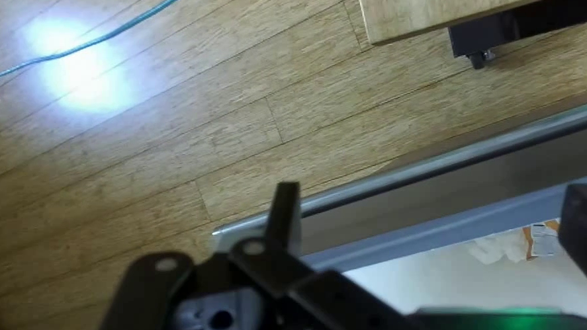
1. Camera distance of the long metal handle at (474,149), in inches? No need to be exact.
13
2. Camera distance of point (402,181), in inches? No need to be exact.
14
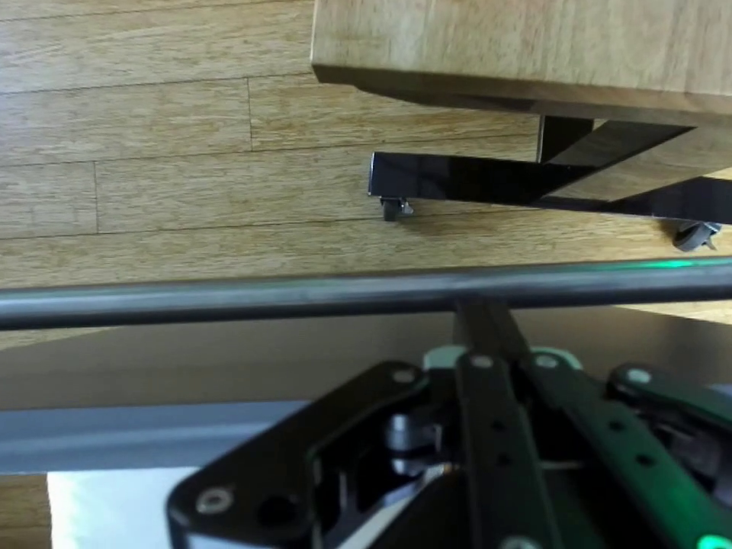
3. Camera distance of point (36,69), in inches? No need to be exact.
42
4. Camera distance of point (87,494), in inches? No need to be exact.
14
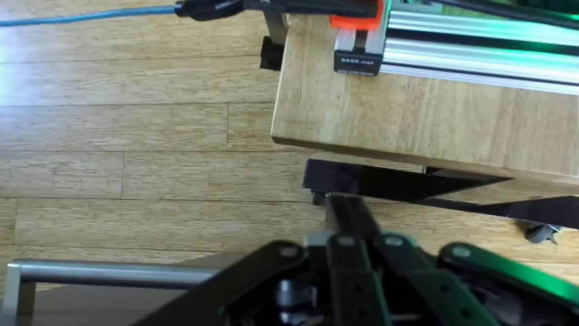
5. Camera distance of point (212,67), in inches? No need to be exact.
46
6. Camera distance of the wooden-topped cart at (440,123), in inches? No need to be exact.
14
